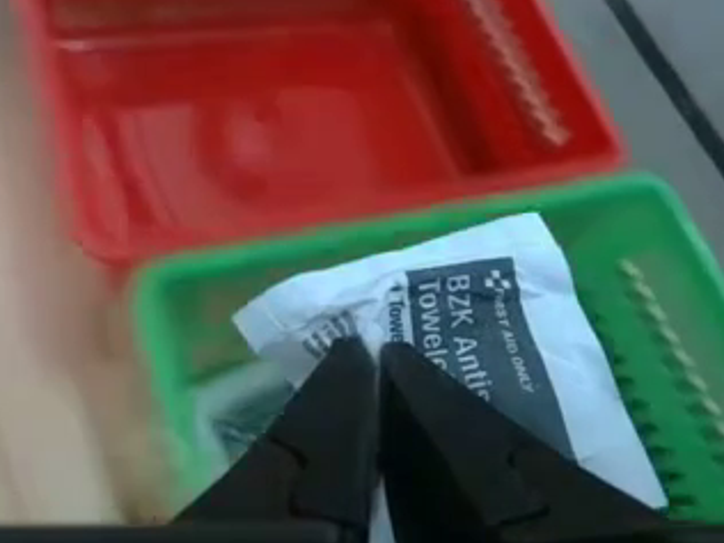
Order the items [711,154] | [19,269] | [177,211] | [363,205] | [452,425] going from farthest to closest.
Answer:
[711,154], [177,211], [19,269], [363,205], [452,425]

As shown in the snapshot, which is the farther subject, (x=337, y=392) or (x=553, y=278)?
(x=553, y=278)

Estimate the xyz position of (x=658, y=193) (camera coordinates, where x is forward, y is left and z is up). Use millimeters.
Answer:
(210, -81, 22)

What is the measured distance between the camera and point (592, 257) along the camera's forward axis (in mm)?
228

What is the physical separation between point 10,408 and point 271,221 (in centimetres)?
8.2

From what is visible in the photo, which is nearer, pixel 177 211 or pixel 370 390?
pixel 370 390

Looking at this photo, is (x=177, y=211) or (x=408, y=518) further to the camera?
(x=177, y=211)

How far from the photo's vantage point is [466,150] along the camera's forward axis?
255 mm

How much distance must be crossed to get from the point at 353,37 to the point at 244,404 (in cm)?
14.5

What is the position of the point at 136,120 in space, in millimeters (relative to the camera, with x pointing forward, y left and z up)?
(222, 69, 46)

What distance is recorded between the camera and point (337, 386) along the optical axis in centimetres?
8.9

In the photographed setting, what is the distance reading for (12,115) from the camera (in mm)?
209

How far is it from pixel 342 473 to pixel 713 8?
2.248m

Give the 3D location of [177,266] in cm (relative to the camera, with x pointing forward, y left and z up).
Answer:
(14.8, 3.7, 0.1)

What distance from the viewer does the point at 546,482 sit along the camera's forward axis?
67 millimetres

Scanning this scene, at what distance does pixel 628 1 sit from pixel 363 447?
2.030 metres

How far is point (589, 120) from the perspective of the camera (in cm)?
21.7

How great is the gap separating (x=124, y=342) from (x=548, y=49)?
15.0 centimetres

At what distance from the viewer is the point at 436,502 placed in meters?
0.075

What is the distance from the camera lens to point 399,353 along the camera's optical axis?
102 millimetres

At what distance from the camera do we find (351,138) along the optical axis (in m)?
0.250

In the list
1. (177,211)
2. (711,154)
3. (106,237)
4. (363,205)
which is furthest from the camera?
(711,154)

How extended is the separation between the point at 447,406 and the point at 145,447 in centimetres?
12.5
